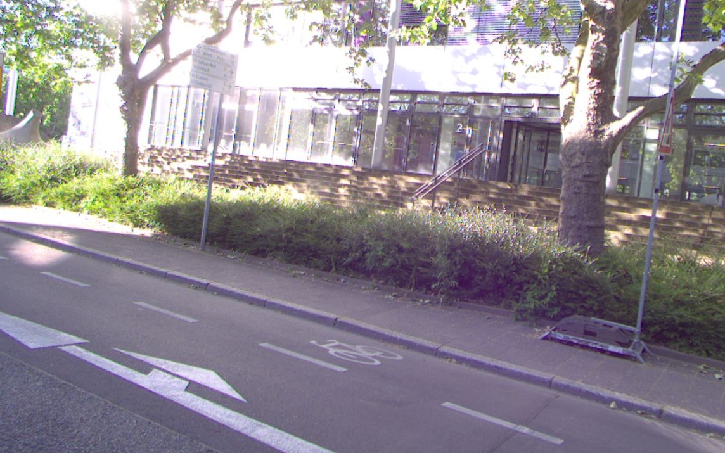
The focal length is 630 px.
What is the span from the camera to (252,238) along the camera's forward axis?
1116 centimetres

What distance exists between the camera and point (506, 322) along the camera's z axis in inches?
322

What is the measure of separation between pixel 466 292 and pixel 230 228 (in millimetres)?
4808

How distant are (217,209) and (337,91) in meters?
15.2

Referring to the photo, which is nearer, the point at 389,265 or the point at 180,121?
the point at 389,265

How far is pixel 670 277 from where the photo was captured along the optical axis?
317 inches

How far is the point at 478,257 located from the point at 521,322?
110 centimetres

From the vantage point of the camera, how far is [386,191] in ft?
60.2

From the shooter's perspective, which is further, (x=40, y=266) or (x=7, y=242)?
(x=7, y=242)

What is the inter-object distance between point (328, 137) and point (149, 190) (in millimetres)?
16731

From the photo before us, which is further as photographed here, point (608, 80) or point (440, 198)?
point (440, 198)

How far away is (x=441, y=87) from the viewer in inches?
922

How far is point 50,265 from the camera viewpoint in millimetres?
9061

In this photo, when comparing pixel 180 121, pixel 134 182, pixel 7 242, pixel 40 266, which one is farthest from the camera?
pixel 180 121

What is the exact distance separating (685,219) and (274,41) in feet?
35.8

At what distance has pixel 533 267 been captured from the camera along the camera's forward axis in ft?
27.2

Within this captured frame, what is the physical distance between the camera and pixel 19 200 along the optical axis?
49.7 ft

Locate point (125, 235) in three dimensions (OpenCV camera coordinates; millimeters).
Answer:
(-4623, 161, 12470)

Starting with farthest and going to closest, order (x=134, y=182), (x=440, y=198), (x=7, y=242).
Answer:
(x=440, y=198) > (x=134, y=182) > (x=7, y=242)

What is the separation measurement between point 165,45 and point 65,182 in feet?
12.9

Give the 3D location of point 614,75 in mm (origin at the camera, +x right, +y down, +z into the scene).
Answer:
(3510, -2028, 8467)

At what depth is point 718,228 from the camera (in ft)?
45.2

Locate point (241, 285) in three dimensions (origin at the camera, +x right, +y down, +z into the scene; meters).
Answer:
(-1.69, 0.79, 8.93)
